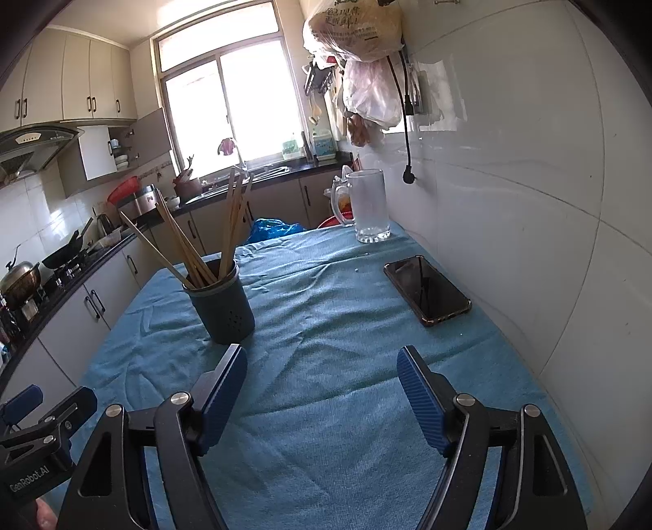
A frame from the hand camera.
- What's the range from the camera to pixel x=401, y=126 in meters? Round it.
- approx. 0.63 m
- What distance is there between pixel x=395, y=188 and pixel x=316, y=184 in meters? Round it.
- approx. 0.70 m
- For the log: distance between pixel x=281, y=182 and pixel x=253, y=491 in meters? Round it.
- approx. 1.49 m
- is pixel x=281, y=182 closer than 2 m to the camera
Answer yes or no.
- yes
